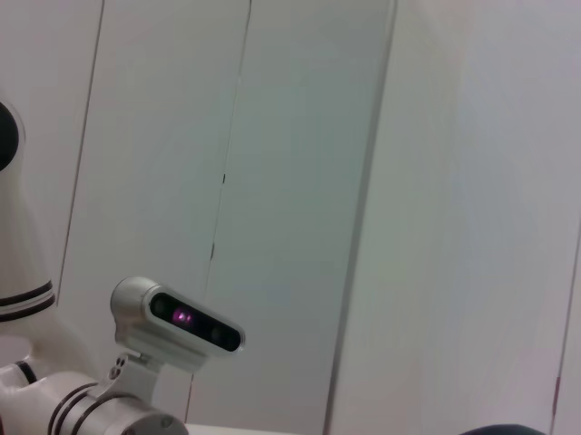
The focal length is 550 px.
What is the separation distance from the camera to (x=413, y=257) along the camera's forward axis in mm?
1076

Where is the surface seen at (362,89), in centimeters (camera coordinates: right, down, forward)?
(16.8, -33.1, 139.4)

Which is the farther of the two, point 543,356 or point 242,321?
point 242,321

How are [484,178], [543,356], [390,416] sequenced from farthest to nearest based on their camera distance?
[390,416] → [484,178] → [543,356]

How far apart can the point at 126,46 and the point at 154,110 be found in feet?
0.54

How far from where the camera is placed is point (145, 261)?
138.6 cm

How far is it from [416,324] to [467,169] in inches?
11.97

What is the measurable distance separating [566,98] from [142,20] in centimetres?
102.4

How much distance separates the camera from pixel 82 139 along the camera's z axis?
1.36 metres

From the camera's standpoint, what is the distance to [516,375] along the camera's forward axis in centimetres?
73.1

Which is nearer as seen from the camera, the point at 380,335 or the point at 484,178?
the point at 484,178

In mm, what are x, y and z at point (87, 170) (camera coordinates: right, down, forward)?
(-515, -121, 1366)

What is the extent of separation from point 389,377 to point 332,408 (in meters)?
0.36

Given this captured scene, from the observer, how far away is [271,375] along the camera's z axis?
4.670 feet

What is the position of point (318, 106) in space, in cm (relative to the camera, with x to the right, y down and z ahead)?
(5.5, -28.8, 139.2)

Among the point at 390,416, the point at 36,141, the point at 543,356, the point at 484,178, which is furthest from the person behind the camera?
the point at 36,141

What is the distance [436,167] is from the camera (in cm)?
103.3

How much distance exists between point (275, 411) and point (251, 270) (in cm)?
37.4

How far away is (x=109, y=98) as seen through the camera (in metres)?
1.36

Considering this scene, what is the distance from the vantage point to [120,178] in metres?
1.37

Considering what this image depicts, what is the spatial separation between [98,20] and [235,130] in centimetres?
42.1

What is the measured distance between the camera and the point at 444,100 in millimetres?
1041

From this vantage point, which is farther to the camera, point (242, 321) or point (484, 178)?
point (242, 321)
